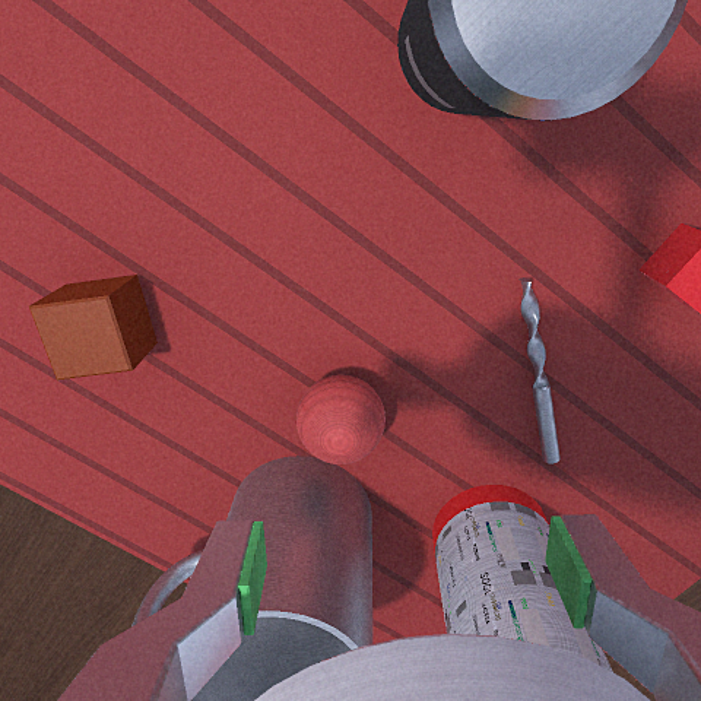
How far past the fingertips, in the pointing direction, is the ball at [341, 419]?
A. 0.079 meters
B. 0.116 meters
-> B.
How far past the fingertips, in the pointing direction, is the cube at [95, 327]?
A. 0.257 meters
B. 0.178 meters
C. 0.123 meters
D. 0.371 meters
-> C.
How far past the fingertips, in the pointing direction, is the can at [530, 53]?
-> 0.020 meters
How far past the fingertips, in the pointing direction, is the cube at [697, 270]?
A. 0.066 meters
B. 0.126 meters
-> B.
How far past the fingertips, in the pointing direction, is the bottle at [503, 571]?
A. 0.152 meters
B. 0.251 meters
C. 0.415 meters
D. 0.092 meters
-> D.
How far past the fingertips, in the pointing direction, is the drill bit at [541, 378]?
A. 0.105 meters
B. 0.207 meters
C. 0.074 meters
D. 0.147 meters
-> D.
